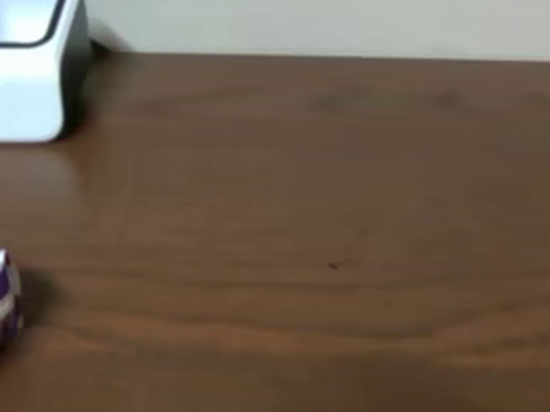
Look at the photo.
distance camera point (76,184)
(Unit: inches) 17.6 inches
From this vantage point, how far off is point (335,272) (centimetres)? 37.5 centimetres
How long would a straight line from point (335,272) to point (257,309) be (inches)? 1.9 inches
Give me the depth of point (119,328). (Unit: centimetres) 34.3 centimetres
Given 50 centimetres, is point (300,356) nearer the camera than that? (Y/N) Y
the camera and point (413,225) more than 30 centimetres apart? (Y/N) Y
